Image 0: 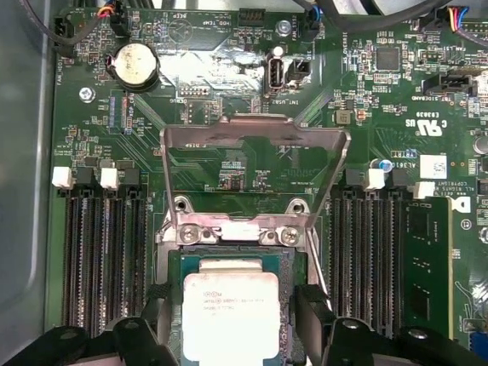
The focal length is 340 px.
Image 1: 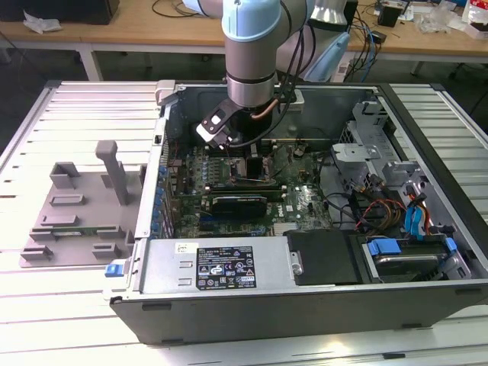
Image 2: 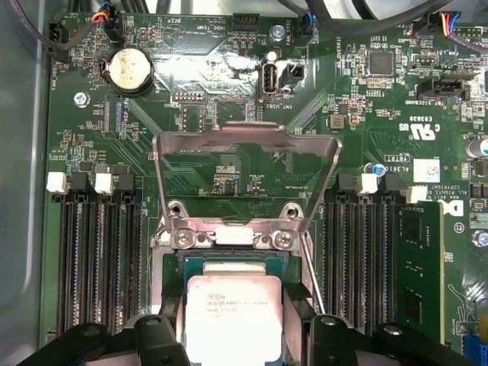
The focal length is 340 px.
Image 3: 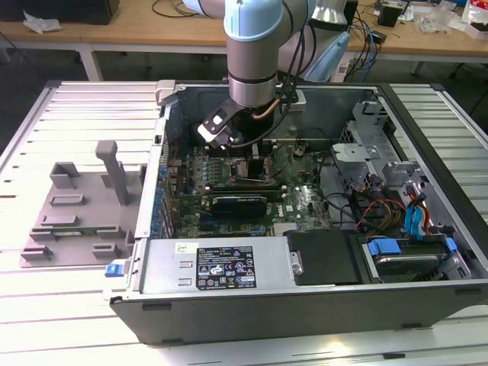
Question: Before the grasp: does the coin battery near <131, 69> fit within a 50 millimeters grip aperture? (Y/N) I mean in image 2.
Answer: Y.

